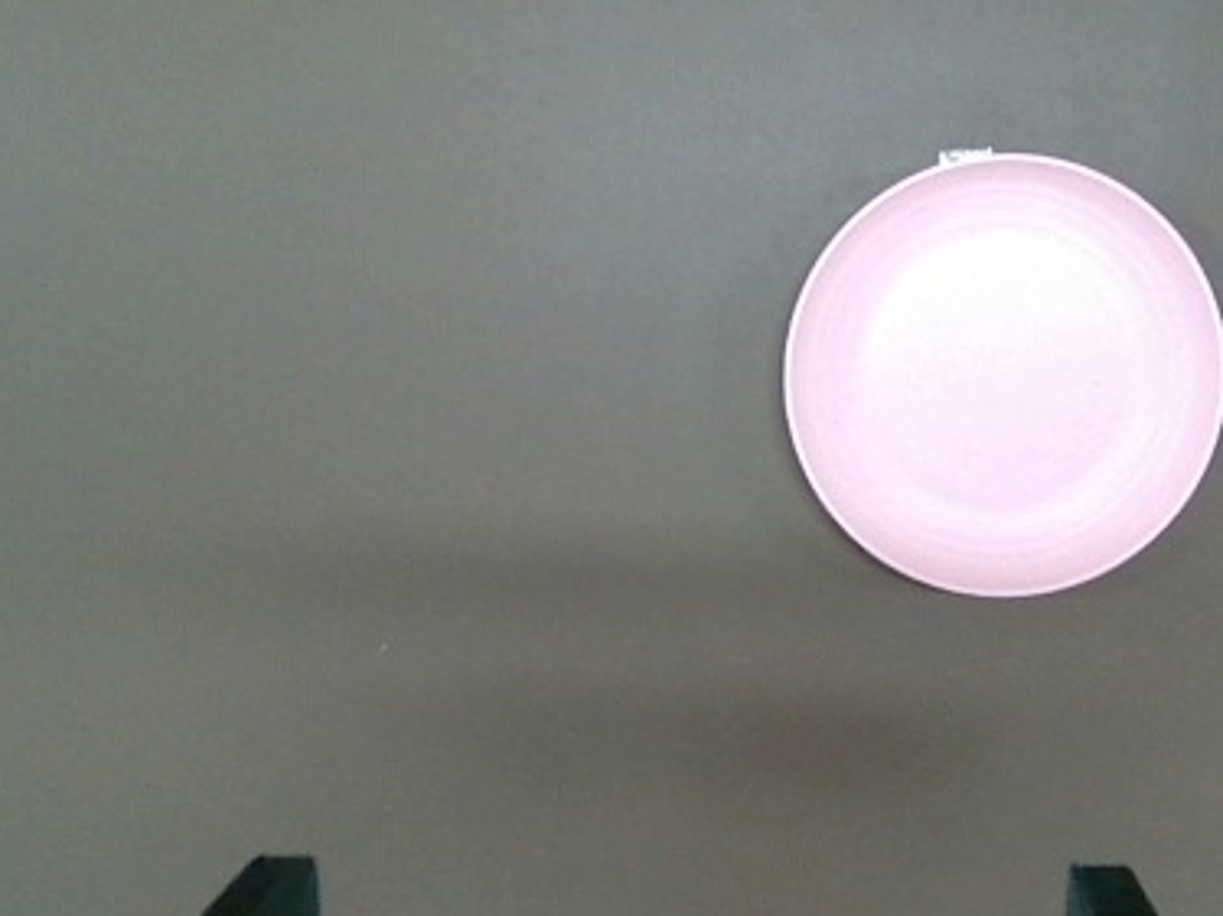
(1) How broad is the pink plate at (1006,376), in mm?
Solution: 199
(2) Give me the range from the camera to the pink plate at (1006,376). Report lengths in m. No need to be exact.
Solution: 0.58
